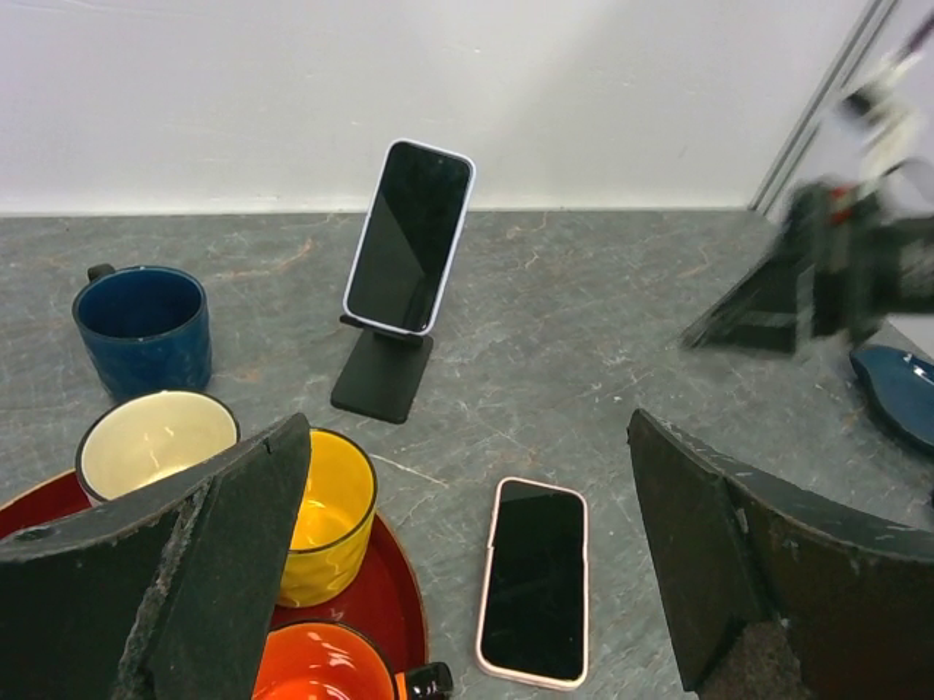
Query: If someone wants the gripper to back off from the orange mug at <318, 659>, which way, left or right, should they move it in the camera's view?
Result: Right.
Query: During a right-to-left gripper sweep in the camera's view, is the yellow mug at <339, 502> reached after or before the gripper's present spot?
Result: After.
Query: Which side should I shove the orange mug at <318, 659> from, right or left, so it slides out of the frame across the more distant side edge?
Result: Left.
